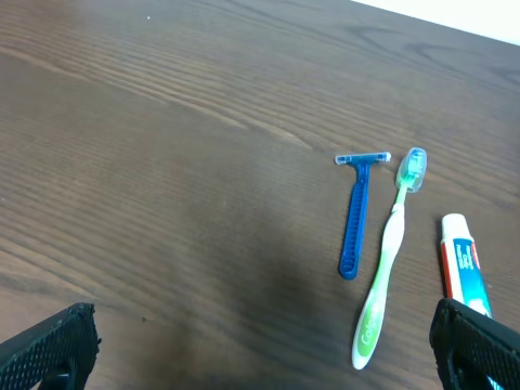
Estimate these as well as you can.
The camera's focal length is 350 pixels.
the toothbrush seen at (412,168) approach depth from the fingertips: 0.195m.
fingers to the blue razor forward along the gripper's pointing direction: 0.209m.
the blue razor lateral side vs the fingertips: Right.
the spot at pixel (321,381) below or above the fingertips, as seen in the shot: Below.
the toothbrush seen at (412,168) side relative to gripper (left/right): Right.
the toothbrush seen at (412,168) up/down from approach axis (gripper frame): 0.033m down.
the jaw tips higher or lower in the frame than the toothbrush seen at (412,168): Lower.
